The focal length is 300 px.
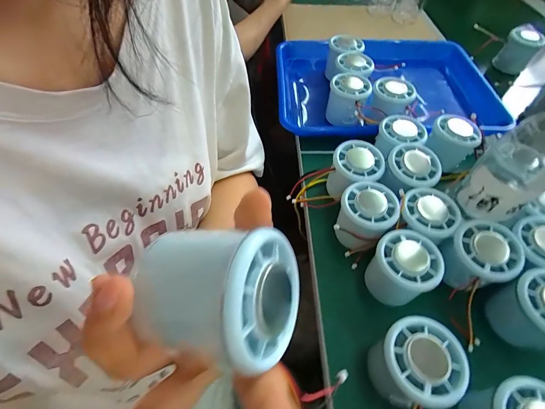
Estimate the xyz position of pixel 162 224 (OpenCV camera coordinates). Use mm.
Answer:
(-92, 17, 251)

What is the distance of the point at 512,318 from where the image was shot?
25.0cm

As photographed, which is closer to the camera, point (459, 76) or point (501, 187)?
point (501, 187)

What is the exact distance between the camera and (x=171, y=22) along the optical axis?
22.2cm

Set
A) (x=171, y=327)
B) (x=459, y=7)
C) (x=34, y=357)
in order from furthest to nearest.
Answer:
(x=459, y=7) > (x=34, y=357) > (x=171, y=327)

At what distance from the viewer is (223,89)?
0.961 ft

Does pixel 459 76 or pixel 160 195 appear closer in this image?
pixel 160 195

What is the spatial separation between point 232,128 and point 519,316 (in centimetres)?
30.7

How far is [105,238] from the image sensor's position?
204 mm

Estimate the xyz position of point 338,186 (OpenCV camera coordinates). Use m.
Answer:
(0.073, -0.020, 0.331)

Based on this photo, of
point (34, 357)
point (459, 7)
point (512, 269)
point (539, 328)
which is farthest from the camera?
point (459, 7)

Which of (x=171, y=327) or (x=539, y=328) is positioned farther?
(x=539, y=328)

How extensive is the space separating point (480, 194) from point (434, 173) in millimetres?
48

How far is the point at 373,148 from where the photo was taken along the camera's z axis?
1.092 ft

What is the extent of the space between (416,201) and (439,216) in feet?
0.090

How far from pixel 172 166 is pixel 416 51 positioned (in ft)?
1.823

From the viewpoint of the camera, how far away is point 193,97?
0.826ft

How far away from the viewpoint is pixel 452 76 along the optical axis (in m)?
0.501

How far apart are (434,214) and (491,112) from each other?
244 mm

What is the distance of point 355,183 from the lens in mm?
311

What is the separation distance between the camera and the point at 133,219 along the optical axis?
0.223 m

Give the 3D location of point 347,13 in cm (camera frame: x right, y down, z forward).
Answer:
(18.1, -46.0, 72.0)

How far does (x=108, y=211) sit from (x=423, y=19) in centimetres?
73.2
